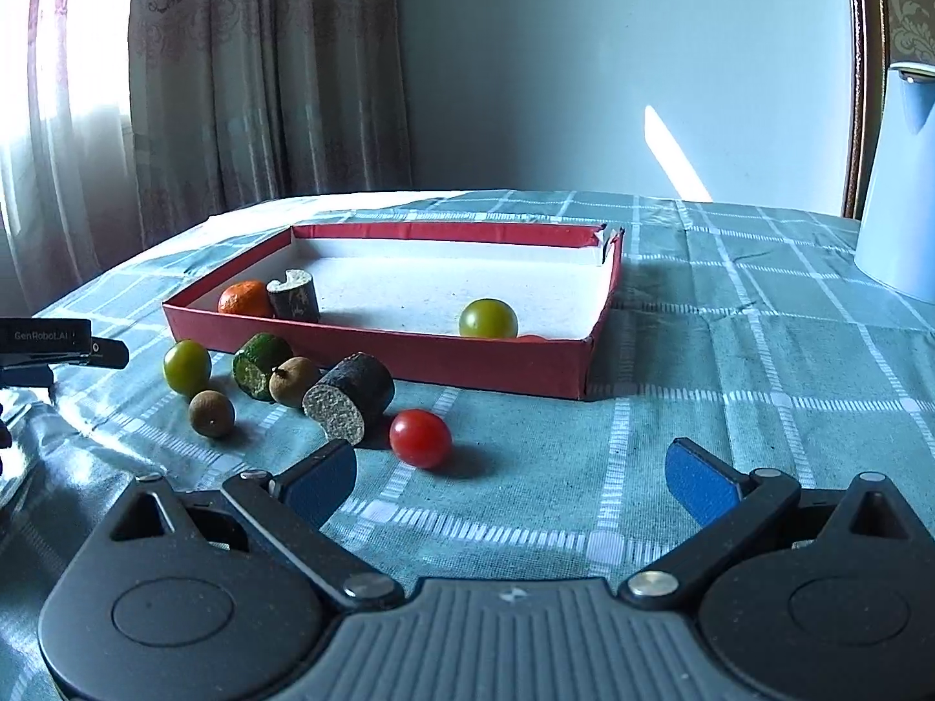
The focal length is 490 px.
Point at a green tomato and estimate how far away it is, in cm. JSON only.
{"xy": [486, 318], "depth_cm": 27.0}
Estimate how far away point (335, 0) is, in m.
1.04
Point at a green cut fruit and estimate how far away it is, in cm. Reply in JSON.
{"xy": [263, 353], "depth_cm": 25.1}
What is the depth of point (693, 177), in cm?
104.3
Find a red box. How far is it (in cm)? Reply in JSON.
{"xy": [554, 272], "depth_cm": 39.0}
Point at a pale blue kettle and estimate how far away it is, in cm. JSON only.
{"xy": [921, 230], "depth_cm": 32.7}
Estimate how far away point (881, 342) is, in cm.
27.3
